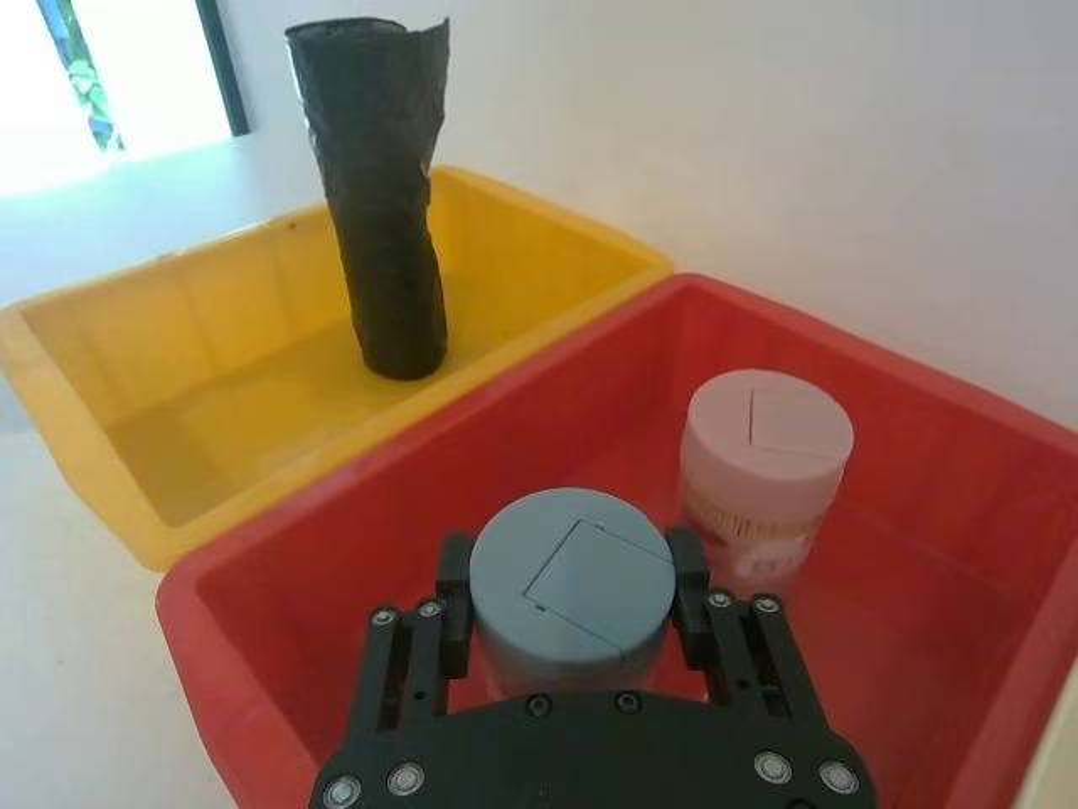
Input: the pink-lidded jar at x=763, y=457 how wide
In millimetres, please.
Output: 45
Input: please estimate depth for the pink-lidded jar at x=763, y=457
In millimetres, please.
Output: 188
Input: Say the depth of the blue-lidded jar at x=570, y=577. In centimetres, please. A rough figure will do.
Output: 16
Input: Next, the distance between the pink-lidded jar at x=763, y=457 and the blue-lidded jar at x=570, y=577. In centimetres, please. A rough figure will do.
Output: 7
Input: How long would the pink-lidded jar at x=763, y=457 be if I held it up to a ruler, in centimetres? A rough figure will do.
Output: 7
